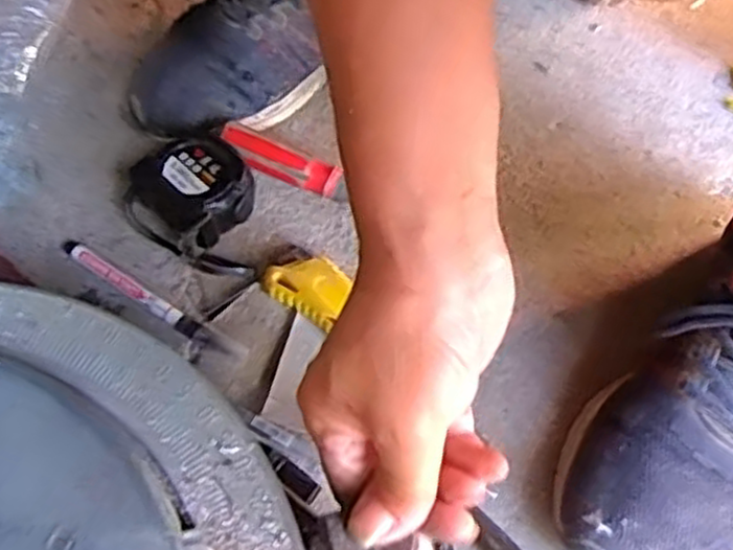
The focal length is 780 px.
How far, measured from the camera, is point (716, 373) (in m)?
0.39

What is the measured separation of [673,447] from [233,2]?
397 mm

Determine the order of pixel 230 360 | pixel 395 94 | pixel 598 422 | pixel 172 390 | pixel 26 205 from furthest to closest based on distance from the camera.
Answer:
pixel 26 205 > pixel 230 360 > pixel 598 422 > pixel 172 390 > pixel 395 94

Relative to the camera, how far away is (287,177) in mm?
522

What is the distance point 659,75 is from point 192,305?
397mm

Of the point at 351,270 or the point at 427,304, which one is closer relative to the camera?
the point at 427,304

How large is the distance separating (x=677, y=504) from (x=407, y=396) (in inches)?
6.90

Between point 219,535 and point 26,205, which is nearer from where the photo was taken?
point 219,535

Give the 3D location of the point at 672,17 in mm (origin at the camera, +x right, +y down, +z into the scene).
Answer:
(253, -213, 644)

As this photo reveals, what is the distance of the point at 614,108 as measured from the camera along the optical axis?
58.5 cm

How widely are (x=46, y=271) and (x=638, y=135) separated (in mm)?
424

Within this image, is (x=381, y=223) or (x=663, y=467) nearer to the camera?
(x=381, y=223)

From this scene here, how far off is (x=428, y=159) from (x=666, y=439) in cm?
20.2

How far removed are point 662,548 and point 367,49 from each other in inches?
10.78

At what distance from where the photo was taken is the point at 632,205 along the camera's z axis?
0.54 meters

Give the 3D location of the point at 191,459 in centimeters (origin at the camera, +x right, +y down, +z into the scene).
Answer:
(-7.8, 8.2, 34.5)

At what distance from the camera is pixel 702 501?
0.38 metres

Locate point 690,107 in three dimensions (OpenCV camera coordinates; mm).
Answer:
(245, -127, 588)

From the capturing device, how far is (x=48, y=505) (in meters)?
0.31

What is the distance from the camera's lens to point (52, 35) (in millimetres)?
576

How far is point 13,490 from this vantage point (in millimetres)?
312

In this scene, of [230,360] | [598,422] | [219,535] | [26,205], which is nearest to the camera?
[219,535]

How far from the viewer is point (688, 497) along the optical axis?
380 mm
